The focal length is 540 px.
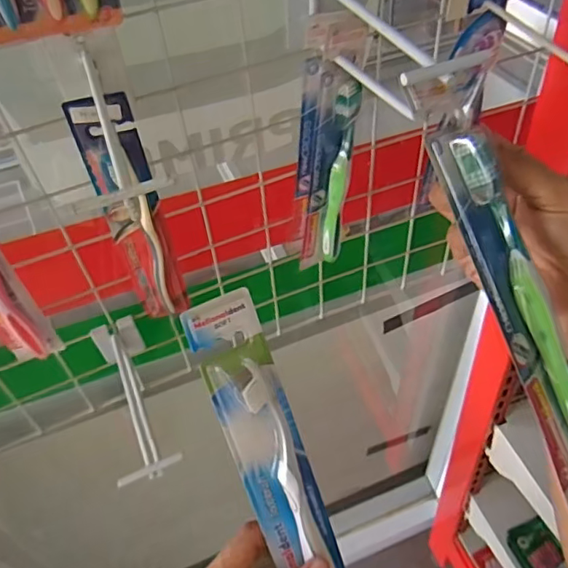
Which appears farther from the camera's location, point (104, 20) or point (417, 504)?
point (417, 504)

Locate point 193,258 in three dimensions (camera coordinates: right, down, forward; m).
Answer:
(-0.085, -0.026, 0.513)

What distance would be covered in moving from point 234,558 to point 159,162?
0.968ft

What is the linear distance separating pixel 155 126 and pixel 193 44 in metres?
0.083

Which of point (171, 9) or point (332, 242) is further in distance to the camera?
point (332, 242)

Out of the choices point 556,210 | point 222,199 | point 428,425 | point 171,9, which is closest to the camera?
point 556,210

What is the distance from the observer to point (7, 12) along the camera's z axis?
0.271m

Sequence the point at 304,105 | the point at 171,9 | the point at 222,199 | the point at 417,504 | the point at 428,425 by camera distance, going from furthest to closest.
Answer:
1. the point at 417,504
2. the point at 428,425
3. the point at 222,199
4. the point at 304,105
5. the point at 171,9

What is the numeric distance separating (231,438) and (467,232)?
0.575 ft

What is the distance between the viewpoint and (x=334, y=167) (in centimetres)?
43.1

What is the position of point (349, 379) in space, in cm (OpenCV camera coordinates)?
(17.9, 25.3, 151.6)

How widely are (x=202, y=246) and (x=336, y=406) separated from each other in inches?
44.03

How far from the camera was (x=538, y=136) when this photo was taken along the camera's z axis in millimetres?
515

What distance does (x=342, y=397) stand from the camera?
153.0 centimetres

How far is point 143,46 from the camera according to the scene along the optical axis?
1.128ft

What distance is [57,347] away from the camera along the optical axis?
0.475m

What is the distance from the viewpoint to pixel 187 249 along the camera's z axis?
496 millimetres

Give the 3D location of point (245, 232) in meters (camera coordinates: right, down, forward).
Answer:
(-0.037, -0.051, 0.520)

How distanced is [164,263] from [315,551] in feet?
0.775

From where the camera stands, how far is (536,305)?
27.3cm

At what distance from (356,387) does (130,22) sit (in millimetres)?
1288

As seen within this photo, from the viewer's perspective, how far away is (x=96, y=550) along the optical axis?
4.859ft
